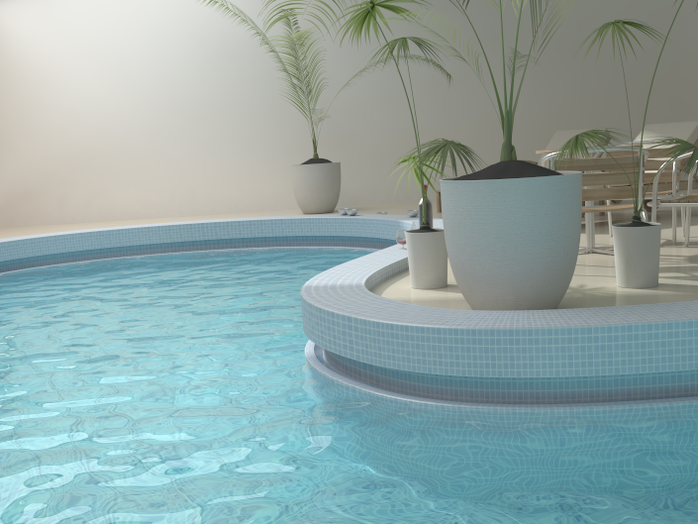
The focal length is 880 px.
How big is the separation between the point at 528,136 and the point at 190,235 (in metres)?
5.13

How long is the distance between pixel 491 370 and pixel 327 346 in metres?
0.93

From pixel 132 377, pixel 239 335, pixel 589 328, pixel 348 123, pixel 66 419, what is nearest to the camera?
pixel 589 328

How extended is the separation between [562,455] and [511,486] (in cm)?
34

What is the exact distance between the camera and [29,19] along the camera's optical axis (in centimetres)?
1206

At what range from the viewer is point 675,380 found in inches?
141

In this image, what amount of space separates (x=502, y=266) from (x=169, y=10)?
939 cm

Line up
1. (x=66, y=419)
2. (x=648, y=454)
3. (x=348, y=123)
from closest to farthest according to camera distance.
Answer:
(x=648, y=454) → (x=66, y=419) → (x=348, y=123)

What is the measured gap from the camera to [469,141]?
12.4m

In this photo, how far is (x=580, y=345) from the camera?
3.47 meters

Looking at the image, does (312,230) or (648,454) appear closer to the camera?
(648,454)

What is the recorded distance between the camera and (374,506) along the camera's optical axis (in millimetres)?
2665

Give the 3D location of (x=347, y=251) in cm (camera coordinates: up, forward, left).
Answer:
(12, 930, 2)

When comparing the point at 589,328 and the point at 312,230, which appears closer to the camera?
the point at 589,328

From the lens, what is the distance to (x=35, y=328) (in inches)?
233

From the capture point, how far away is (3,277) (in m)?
8.80

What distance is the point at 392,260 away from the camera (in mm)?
5751

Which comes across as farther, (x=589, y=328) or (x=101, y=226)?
(x=101, y=226)

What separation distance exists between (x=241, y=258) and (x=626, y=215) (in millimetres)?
3913

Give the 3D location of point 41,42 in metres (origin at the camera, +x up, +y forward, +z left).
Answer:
(3.05, 12.10, 4.27)

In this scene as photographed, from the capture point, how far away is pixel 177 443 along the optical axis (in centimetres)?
336

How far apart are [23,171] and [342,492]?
35.3 feet

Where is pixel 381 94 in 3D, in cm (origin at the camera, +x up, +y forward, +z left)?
(233, 1229, -45)
